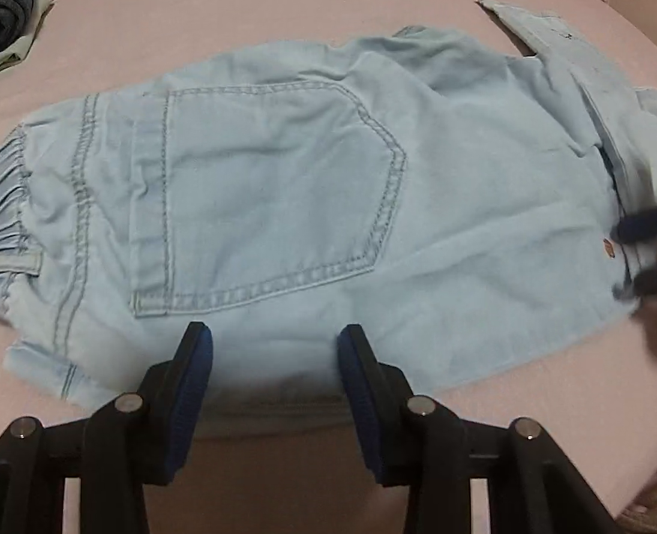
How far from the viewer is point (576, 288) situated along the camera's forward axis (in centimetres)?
14.9

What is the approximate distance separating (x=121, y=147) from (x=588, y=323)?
0.23m

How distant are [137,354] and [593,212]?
0.23 metres

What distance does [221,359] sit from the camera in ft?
0.39

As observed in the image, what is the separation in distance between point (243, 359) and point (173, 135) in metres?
0.10

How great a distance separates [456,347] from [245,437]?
0.08 meters

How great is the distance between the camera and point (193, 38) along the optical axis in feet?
0.76

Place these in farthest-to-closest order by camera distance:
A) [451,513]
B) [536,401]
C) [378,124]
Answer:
[378,124] > [536,401] > [451,513]

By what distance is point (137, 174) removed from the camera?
5.19 inches

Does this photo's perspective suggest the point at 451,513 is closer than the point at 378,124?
Yes

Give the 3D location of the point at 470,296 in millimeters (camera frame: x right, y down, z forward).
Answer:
(57, 12, 139)

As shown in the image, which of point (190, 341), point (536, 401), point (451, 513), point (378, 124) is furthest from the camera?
point (378, 124)

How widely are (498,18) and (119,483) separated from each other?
47.5cm

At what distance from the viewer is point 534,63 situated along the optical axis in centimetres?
21.1

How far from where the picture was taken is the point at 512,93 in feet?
0.67

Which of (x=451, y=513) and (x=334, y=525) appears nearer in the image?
(x=451, y=513)

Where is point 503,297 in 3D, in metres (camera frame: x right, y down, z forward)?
(0.073, 0.013, 0.141)

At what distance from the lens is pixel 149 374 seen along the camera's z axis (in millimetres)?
85

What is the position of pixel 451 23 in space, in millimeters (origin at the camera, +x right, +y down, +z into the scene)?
(126, -227, 282)

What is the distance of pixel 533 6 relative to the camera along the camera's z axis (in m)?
0.37

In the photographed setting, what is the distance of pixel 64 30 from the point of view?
250mm

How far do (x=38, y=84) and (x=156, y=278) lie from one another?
240 millimetres

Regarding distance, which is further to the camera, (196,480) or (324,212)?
(324,212)
